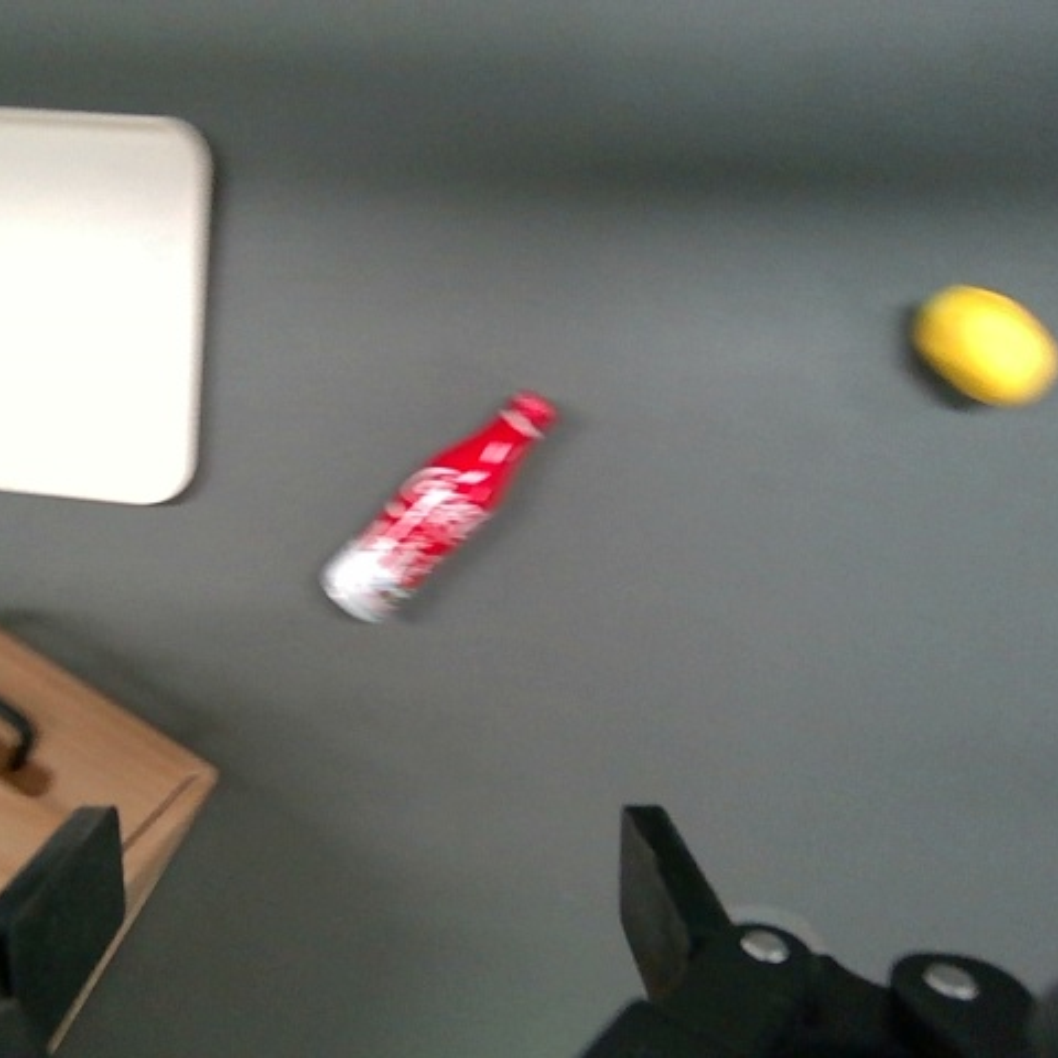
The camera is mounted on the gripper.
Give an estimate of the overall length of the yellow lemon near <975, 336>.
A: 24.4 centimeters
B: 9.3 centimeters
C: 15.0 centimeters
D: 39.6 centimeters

B: 9.3 centimeters

